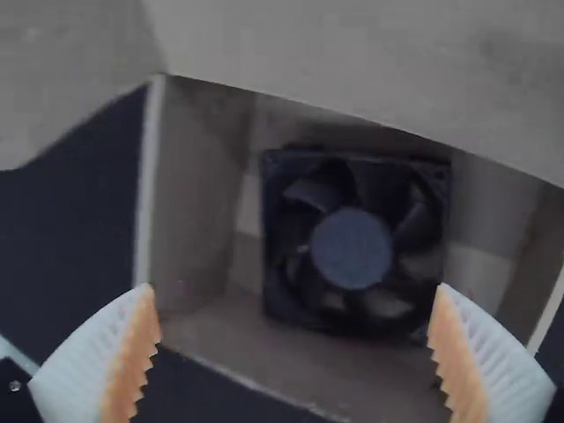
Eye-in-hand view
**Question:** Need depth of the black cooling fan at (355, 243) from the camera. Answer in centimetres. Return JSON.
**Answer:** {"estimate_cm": 23.9}

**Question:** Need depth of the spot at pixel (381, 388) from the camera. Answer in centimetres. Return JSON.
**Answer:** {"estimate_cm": 23.1}

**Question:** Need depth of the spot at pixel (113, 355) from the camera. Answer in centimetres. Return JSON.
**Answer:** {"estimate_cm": 10.4}

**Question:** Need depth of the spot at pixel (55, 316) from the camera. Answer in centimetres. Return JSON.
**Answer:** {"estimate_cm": 39.4}

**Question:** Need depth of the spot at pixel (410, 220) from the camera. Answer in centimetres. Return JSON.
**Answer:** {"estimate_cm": 22.9}

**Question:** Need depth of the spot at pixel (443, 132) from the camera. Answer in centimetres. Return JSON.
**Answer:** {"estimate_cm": 15.0}

